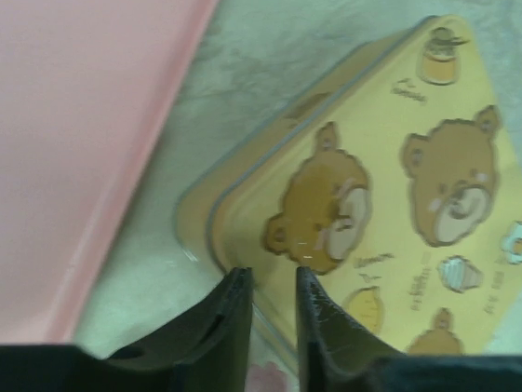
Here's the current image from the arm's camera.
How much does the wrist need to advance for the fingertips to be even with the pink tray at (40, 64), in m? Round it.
0.07 m more.

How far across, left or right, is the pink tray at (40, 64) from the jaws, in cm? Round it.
About 10 cm left, I think.

